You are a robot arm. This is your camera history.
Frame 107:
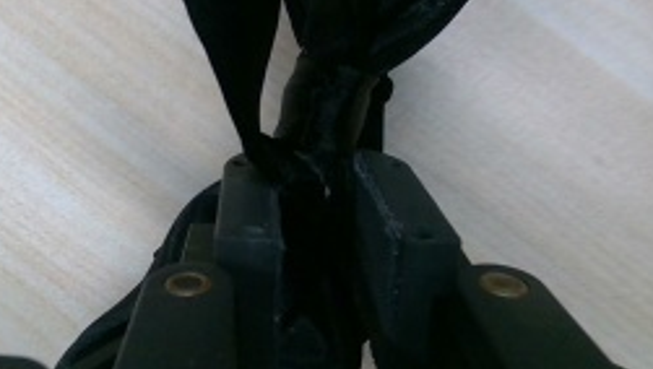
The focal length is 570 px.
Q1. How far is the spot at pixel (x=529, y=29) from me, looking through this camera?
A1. 5.3 in

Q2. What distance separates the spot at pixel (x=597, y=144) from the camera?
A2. 5.4 in

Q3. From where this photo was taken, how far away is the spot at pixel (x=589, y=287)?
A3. 5.3 in

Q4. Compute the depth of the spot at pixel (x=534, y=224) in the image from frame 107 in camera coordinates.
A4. 5.3 in

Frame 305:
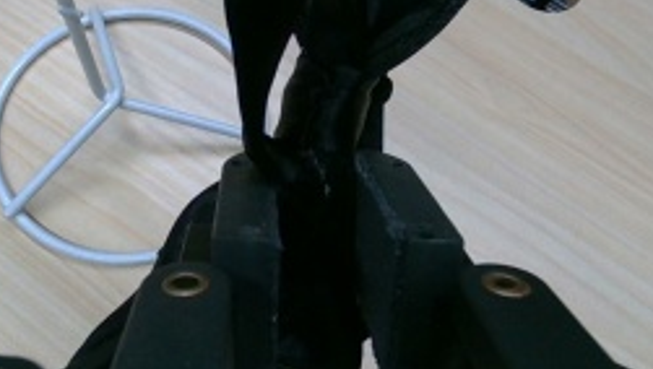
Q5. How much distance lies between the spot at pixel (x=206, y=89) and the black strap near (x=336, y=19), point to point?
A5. 8.4 in

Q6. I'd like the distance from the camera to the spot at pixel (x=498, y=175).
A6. 11.7 in

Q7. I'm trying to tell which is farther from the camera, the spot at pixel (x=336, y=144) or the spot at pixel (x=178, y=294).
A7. The spot at pixel (x=336, y=144)

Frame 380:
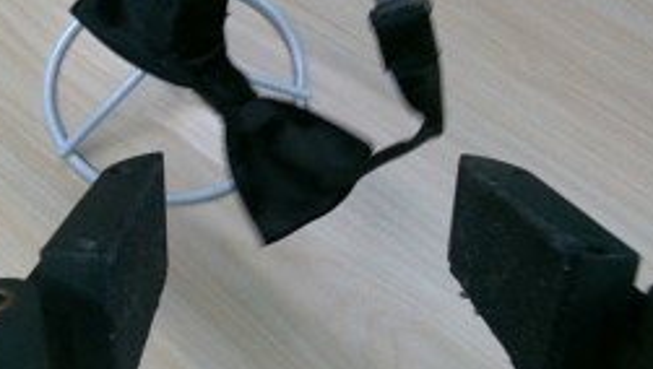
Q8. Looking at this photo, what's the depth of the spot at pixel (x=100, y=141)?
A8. 10.8 in

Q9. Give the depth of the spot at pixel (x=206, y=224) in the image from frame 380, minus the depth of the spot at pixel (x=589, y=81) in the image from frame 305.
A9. -2.5 in

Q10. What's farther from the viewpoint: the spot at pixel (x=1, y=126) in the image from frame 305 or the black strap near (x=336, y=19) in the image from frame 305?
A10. The spot at pixel (x=1, y=126) in the image from frame 305

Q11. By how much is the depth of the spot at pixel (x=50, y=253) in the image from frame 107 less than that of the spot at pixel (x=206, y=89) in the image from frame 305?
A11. 6.4 in

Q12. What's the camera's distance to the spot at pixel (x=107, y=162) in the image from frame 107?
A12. 4.9 in

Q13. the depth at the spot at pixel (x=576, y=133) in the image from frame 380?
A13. 12.1 in

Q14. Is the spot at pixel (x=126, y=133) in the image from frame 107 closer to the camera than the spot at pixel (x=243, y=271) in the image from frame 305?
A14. No

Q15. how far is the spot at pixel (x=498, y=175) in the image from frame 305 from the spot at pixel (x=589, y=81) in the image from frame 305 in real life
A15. 3.3 in

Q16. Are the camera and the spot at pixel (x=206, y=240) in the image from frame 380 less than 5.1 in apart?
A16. No

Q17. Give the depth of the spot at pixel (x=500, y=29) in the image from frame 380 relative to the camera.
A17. 12.8 in

